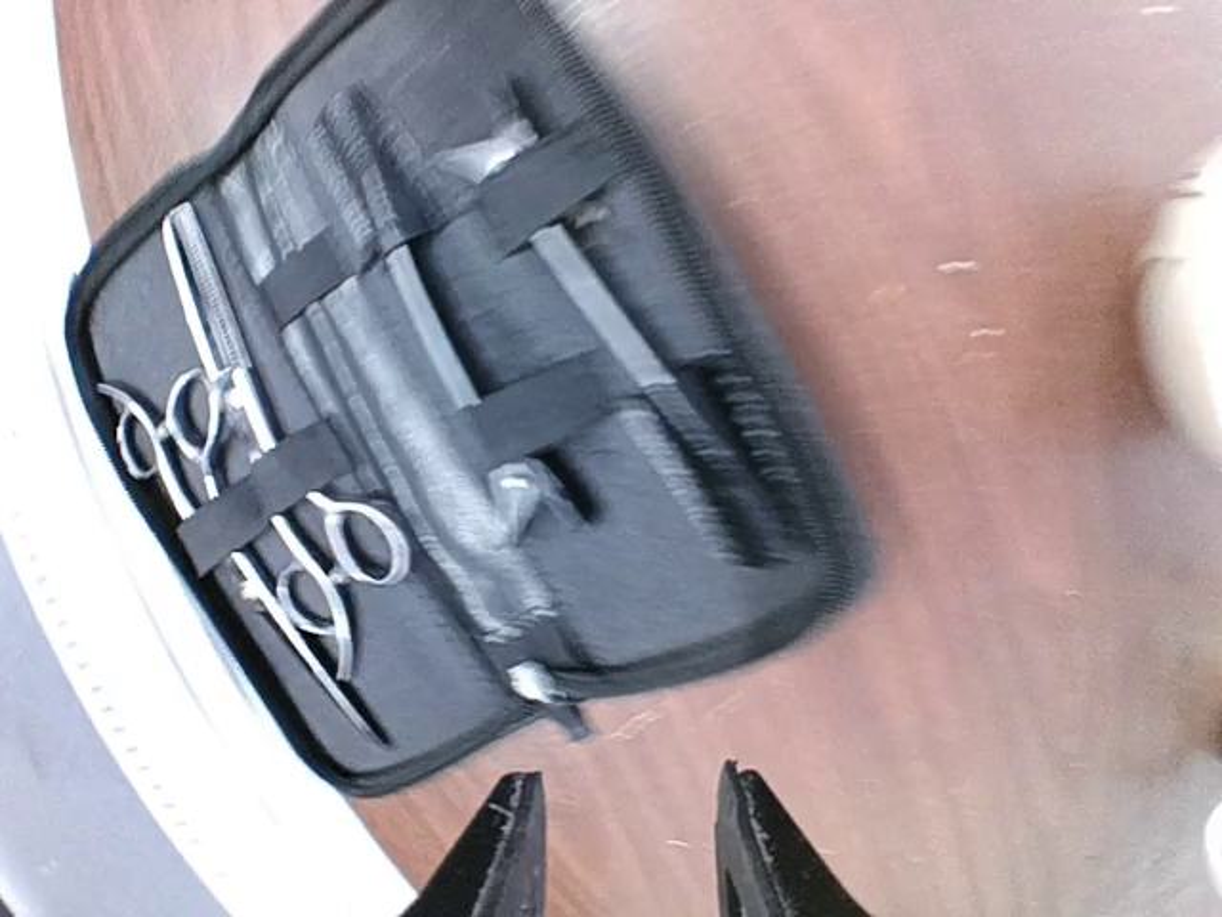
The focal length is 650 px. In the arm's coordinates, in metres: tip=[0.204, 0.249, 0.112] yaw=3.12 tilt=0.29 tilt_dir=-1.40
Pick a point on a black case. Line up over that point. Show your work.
Black case: pixel (655, 612)
Spot straight below the gripper: (647, 609)
Error right in the picture: about 0.002 m
Error up in the picture: about -0.001 m
Picture right, in the arm's axes = (cos(yaw), sin(yaw)) = (cos(3.12), sin(3.12)) = (-1.000, 0.022)
Picture up, in the arm's axes = (-sin(yaw), cos(yaw)) = (-0.022, -1.000)
Move = error right * picture right + error up * picture up = 0.002 * (-1.000, 0.022) + (-0.001) * (-0.022, -1.000) = (-0.002, 0.001) m
Target = tip + move = (0.204, 0.249) + (-0.002, 0.001) = (0.202, 0.250) m
Length of the move = sqrt((-0.002)^2 + 0.001^2) = 0.002 m
Lined up before the move (within 0.02 m)? 0.002 < 0.02, so yes
